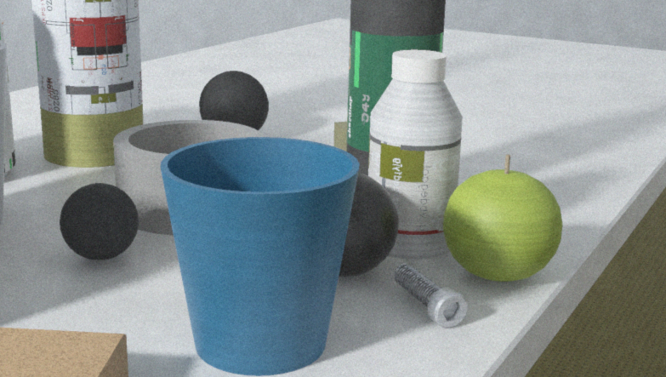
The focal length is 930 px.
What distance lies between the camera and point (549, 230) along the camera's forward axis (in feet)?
1.577

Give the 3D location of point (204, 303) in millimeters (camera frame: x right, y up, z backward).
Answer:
(-55, -49, -396)

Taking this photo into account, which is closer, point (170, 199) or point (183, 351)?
point (170, 199)

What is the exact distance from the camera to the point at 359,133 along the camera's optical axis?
1.963 feet

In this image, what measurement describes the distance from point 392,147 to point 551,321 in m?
0.126

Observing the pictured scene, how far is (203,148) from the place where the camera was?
1.415ft

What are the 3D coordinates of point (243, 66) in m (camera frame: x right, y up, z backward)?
(-0.102, 0.140, -1.069)

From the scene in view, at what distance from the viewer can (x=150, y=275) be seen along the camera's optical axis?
50.3 cm

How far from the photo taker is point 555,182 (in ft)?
2.223

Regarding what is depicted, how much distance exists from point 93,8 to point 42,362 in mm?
352

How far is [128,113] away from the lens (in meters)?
0.691

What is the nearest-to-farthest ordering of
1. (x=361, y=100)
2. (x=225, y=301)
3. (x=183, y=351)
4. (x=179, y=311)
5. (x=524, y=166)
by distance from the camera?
(x=225, y=301) → (x=183, y=351) → (x=179, y=311) → (x=361, y=100) → (x=524, y=166)

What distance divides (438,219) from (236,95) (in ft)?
0.858

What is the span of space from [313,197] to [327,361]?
86 mm

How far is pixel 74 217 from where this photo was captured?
0.499m

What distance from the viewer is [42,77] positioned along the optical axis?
67.8 cm

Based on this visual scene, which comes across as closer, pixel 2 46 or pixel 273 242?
pixel 273 242
